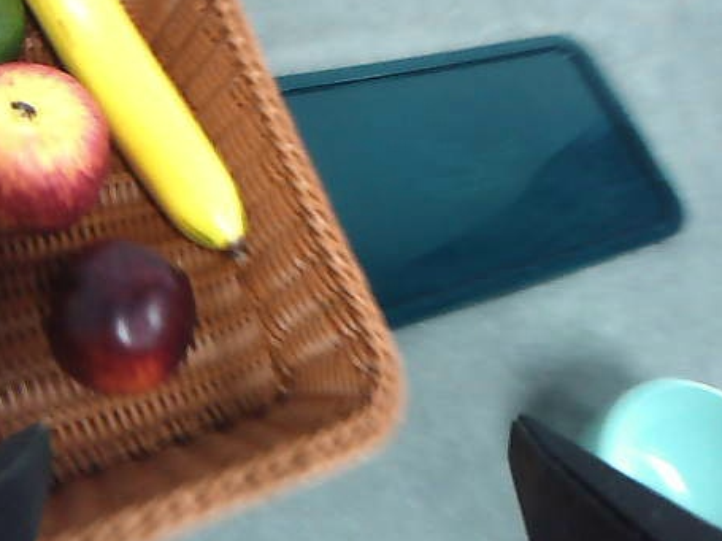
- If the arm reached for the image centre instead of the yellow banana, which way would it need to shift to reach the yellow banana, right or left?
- left
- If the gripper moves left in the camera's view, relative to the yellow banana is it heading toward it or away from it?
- toward it
